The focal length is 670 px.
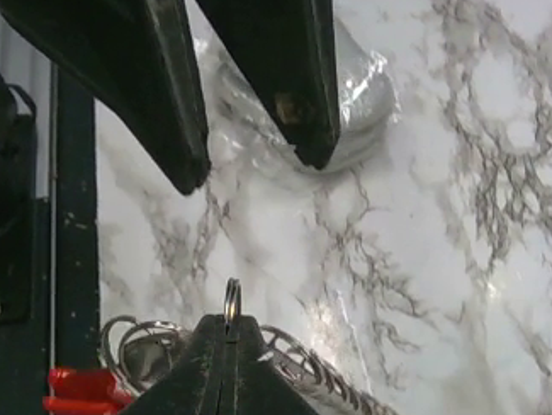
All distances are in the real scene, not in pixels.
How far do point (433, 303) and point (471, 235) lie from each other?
2.60 inches

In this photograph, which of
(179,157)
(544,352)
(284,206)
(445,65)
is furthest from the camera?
(445,65)

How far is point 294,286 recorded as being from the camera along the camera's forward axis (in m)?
0.485

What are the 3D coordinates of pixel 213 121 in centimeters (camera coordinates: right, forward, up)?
(-5.4, 57.8, 7.3)

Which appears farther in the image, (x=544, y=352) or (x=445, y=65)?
(x=445, y=65)

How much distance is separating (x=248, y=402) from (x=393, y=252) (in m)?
0.417

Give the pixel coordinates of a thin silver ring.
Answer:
(230, 296)

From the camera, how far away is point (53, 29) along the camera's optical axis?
16.2 cm

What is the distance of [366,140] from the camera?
1.711ft

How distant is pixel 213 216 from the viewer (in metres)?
0.522

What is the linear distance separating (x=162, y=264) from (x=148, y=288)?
0.86 inches

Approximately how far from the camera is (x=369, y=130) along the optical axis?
1.690ft

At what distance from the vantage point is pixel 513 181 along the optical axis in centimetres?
53.2

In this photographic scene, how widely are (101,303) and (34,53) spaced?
28.0cm

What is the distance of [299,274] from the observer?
49.0 cm

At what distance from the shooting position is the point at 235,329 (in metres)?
0.131

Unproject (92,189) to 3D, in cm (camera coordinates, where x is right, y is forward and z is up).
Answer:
(-15.0, 54.4, 1.4)

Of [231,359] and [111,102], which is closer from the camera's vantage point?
[231,359]
